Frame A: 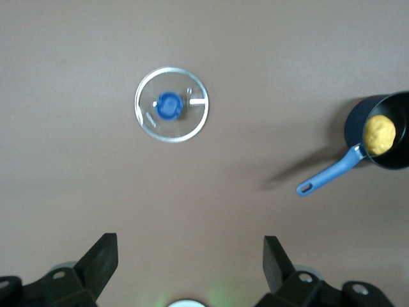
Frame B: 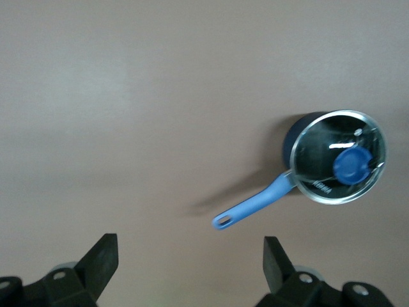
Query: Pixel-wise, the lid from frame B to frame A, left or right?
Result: Left
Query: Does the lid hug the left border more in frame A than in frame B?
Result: Yes
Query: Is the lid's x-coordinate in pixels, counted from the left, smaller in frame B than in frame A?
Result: No
